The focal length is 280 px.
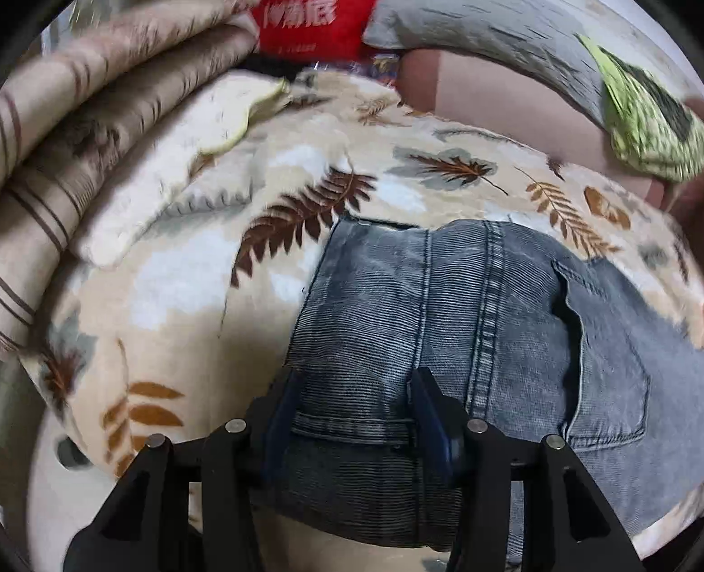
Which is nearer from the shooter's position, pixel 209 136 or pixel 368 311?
pixel 368 311

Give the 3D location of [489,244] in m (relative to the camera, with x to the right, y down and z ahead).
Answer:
(0.081, -0.025, 0.149)

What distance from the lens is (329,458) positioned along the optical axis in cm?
9.6

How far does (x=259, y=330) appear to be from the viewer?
146mm

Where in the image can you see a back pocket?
(611, 371)

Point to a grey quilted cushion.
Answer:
[480,33]

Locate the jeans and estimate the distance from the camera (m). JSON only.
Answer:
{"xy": [467, 317], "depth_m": 0.130}

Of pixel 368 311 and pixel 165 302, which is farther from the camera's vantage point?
pixel 165 302

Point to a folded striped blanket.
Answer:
(61, 127)

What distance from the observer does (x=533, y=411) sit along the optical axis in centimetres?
9.8

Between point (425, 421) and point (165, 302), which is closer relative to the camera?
point (425, 421)

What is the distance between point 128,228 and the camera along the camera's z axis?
0.21 m

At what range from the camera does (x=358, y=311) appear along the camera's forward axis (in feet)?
0.46

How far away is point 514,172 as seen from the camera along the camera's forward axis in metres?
0.32

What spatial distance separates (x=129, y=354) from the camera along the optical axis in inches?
5.34

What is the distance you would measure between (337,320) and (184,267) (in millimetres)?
131

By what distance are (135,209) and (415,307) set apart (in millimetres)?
289

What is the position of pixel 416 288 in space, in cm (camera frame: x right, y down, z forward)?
(3.4, 0.1, 14.4)

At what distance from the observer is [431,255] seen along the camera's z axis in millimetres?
153

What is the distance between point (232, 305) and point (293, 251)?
0.206 feet
